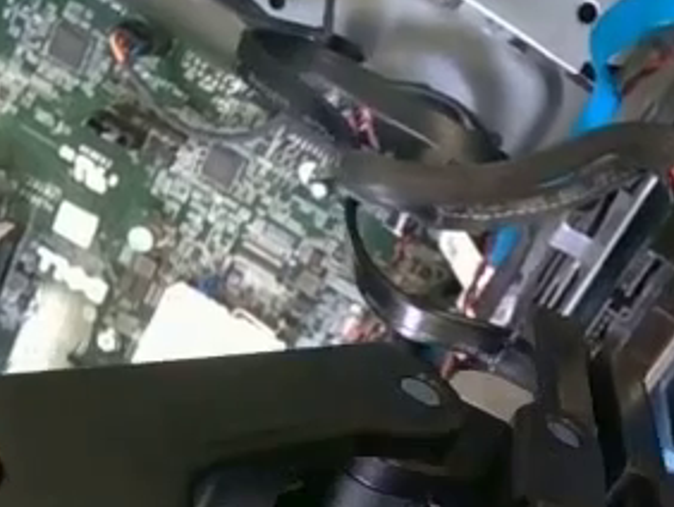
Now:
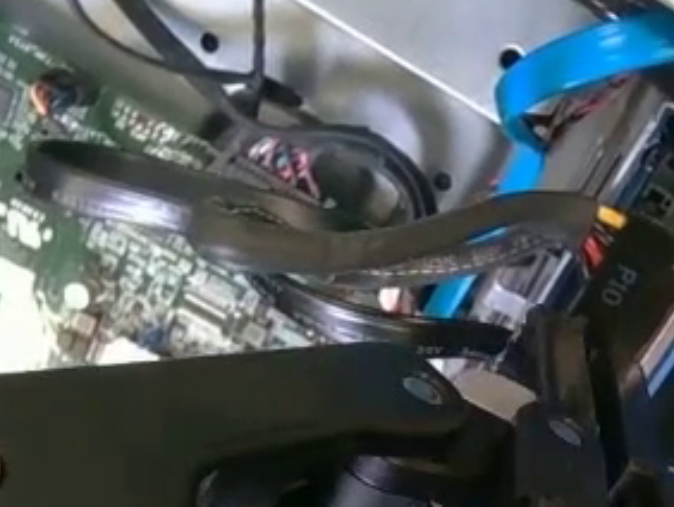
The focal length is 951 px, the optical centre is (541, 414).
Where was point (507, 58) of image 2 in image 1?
[585, 12]
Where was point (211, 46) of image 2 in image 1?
[278, 3]
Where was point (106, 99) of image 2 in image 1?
[177, 50]
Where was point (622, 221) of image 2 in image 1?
out of view
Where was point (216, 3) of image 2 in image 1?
out of view
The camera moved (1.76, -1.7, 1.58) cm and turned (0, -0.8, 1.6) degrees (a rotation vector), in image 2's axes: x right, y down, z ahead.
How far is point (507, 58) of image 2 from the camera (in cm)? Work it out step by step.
Match in image 1: (585, 12)
Lens distortion: small
With the camera's turn undone = (585, 12) rotated by (0, 0.8, -1.6) degrees = (587, 10)
Parallax in x = 587 − 507 = 80 px
Pixels from centre = 587 − 541 = 46 px
Depth = (focal length × move right − pixels from centre × move ahead) ÷ parallax = (951 × 1.76 − 46 × 1.58) ÷ 80 = (1673.76 − 72.68) ÷ 80 = 1601.08 ÷ 80 = 20.0 cm
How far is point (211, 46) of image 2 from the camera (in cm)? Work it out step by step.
Match in image 1: (278, 3)
Lens distortion: small
With the camera's turn undone = (278, 3) rotated by (0, 0.8, -1.6) degrees = (281, 12)
Parallax in x = 281 − 211 = 70 px
Pixels from centre = 281 − 541 = -260 px
Depth = (focal length × move right − pixels from centre × move ahead) ÷ parallax = (951 × 1.76 − (-260) × 1.58) ÷ 70 = (1673.76 − (-410.8)) ÷ 70 = 2084.56 ÷ 70 = 29.8 cm
